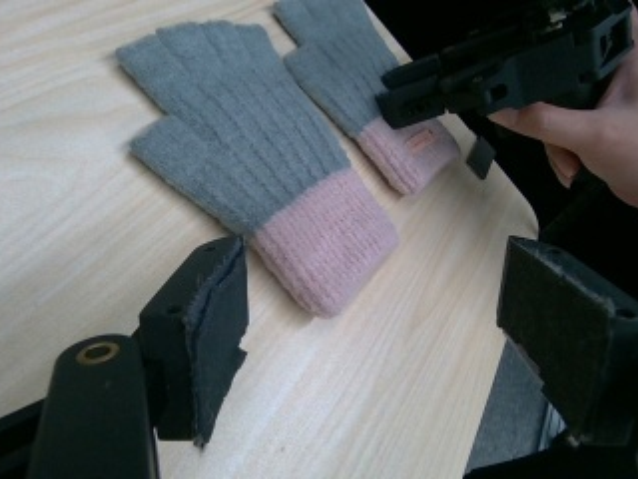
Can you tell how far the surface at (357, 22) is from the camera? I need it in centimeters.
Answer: 31.1 cm
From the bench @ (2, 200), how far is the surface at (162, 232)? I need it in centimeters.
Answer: 5.5 cm
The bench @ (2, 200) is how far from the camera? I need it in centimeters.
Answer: 15.8 cm
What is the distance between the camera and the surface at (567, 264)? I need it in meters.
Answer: 0.081 m
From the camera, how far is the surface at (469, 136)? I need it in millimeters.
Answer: 352 mm
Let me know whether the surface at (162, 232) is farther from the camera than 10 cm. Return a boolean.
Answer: true
